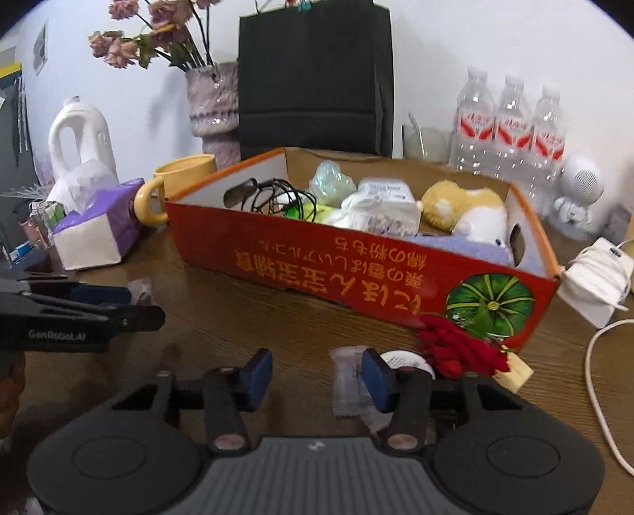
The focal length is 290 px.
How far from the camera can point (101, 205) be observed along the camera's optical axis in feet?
0.899

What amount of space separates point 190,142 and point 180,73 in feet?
0.677

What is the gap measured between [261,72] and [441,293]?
1.482ft

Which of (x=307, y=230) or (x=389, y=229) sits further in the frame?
(x=389, y=229)

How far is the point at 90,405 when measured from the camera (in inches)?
5.92

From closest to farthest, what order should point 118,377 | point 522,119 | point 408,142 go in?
point 118,377
point 522,119
point 408,142

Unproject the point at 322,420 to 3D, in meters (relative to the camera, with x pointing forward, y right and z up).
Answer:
(0.154, 0.002, -0.076)

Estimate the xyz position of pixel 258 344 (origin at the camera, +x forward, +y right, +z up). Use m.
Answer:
(0.201, -0.042, -0.041)

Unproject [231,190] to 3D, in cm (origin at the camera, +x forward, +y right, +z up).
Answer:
(33.1, -10.4, 11.4)

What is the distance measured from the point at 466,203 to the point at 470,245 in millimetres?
82

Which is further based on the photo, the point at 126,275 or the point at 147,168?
the point at 147,168

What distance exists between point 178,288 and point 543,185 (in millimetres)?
534

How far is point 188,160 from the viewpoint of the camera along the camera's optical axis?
1.320ft

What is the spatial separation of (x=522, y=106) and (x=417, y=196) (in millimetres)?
249

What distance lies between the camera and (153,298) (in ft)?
0.801

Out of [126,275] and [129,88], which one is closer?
[126,275]

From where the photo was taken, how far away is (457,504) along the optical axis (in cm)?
3.6

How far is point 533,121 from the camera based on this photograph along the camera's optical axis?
30.4 centimetres

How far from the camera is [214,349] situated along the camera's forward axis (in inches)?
7.76

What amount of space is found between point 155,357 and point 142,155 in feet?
2.949

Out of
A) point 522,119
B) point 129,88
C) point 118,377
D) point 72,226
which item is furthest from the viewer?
point 129,88

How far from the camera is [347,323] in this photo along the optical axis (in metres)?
0.214

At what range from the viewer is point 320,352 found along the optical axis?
0.636ft
